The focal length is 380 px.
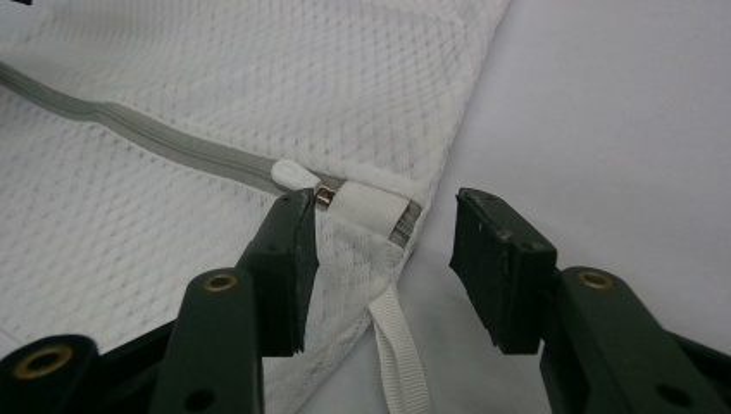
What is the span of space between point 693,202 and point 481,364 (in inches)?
3.37

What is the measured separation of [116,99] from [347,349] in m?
0.174

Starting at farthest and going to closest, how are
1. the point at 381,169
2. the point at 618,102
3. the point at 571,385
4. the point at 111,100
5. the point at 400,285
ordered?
the point at 111,100 > the point at 618,102 > the point at 381,169 > the point at 400,285 > the point at 571,385

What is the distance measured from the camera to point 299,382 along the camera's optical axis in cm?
9.2

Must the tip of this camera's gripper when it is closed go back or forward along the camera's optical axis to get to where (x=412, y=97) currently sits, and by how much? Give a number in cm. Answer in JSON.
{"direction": "forward", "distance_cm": 4.0}

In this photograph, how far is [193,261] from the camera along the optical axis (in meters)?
0.127

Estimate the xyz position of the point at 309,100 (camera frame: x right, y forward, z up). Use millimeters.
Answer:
(-24, 164, 46)

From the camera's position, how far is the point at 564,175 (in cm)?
13.0

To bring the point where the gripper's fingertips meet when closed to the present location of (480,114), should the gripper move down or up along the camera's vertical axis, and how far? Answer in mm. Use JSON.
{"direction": "up", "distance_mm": 43}

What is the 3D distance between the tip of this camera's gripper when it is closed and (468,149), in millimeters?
49

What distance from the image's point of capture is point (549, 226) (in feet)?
0.394

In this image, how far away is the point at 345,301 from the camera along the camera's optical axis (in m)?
0.098

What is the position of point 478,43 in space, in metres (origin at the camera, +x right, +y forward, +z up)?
(0.051, 0.168, 0.073)

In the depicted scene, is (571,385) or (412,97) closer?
(571,385)

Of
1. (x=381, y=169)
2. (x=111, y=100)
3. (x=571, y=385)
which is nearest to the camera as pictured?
(x=571, y=385)

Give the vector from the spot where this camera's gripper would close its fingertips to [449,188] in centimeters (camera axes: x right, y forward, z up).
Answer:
(1.8, 0.5, 1.2)

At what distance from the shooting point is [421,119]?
0.139m

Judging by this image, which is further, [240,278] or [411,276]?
[411,276]

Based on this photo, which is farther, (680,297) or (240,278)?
(680,297)

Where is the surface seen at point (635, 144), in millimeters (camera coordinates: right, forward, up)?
(96, 132, 22)

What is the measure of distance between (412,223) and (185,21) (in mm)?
195

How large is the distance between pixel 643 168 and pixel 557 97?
0.042 m

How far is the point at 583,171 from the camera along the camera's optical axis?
12.9cm

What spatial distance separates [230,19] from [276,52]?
4.7cm

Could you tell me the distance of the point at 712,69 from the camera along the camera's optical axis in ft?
0.477

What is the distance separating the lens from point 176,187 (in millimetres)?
153
